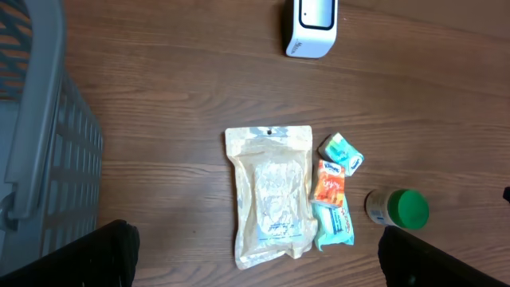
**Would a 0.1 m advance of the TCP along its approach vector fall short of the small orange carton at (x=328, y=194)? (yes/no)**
yes

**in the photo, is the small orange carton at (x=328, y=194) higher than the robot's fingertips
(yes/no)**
yes

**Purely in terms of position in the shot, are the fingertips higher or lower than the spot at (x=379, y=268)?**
higher

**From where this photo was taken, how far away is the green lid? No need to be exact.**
0.43 m

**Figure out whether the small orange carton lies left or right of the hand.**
right

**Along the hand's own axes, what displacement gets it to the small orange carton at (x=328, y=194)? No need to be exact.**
0.12 m to the right; 0.20 m down; 0.28 m forward

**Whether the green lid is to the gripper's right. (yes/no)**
yes

